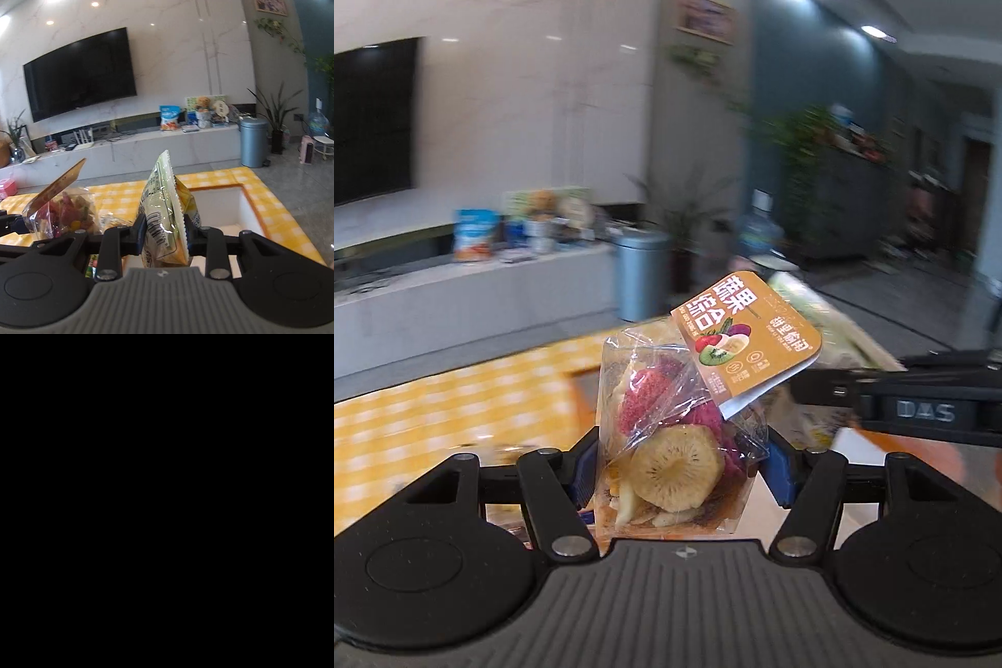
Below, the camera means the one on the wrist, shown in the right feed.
camera to the spot at (x=825, y=298) distance pls

2.22 m

Measured from the camera, is the spot at (x=488, y=101) farther than the spot at (x=834, y=59)? (yes/no)

no

Which one is farther, camera-wise: the fruit bag @ (x=678, y=432) or the spot at (x=951, y=170)?

the spot at (x=951, y=170)

Which one is deeper in the image, the spot at (x=586, y=352) or the spot at (x=872, y=210)?

the spot at (x=872, y=210)

Tell me how far into the scene the spot at (x=522, y=182) sits, measured from the camera.

1.63 m

what's the real distance the fruit bag @ (x=678, y=432) to the spot at (x=825, y=298)

2.34 m

Estimate the true distance between the spot at (x=951, y=170) and the spot at (x=834, y=59).

2.78 m

